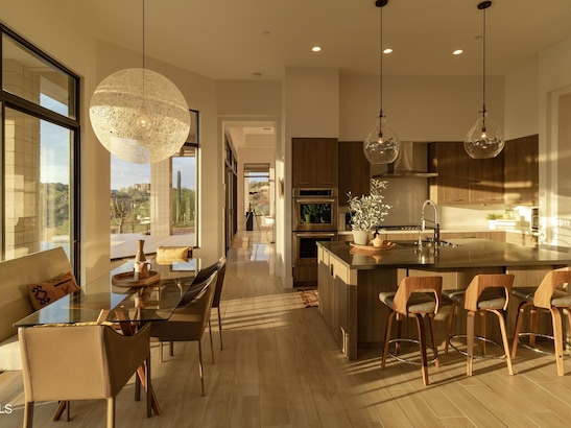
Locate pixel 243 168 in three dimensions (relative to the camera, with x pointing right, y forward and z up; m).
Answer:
(-1.64, 14.19, 1.77)

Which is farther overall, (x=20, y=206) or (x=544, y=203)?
(x=544, y=203)

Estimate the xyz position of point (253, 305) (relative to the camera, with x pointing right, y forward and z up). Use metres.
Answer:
(-0.44, 4.87, -1.22)

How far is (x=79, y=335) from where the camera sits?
5.68ft

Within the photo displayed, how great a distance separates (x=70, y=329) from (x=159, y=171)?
458cm

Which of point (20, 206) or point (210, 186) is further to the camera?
point (210, 186)

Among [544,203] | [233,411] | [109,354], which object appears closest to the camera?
[109,354]

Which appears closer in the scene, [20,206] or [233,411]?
[233,411]

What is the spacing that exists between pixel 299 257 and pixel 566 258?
3497mm

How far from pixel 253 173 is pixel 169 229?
867 centimetres

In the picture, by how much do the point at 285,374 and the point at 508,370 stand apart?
5.87ft

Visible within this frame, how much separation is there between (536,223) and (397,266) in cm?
425

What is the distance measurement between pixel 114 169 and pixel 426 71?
533cm

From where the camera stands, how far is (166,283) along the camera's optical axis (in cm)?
285

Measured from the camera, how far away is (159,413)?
2.39 metres

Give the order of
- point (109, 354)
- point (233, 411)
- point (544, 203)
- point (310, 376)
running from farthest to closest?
point (544, 203) > point (310, 376) > point (233, 411) > point (109, 354)

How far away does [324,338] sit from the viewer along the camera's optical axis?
3.71m

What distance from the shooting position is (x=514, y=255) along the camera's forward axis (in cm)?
346

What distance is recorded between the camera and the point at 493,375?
2942mm

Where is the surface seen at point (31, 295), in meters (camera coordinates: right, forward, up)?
(-1.89, 2.67, -0.61)

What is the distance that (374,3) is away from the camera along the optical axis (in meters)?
4.08

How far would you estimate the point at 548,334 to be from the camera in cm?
353

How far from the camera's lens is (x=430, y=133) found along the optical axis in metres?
6.55
